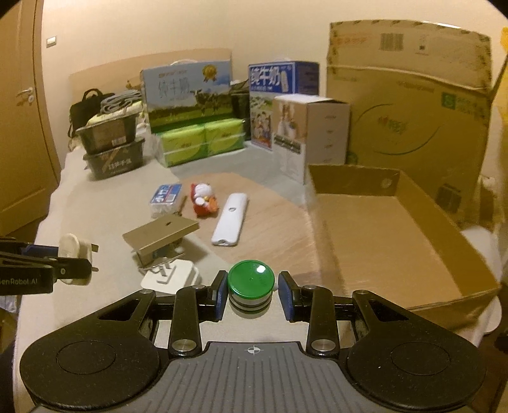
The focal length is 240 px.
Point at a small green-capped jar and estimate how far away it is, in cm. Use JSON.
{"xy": [250, 280], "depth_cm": 12.0}
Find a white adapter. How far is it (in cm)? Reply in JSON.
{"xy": [171, 276], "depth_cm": 25.8}
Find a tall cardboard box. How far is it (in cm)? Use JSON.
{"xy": [409, 95], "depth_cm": 33.5}
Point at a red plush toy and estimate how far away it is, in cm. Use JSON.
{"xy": [203, 199], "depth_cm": 40.2}
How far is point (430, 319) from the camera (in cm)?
16.6
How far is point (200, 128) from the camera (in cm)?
63.2
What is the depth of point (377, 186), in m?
0.44
